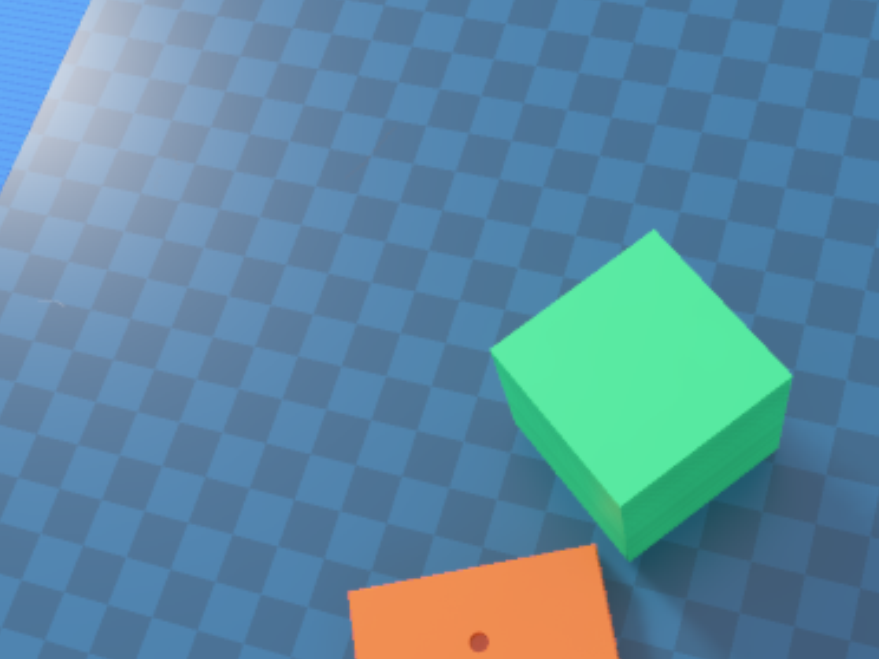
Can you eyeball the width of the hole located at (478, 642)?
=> 5 millimeters
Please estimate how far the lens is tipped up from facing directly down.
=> 27 degrees
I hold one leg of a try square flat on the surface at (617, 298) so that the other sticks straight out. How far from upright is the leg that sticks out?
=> 0 degrees
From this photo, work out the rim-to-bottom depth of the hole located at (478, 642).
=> 3 millimeters
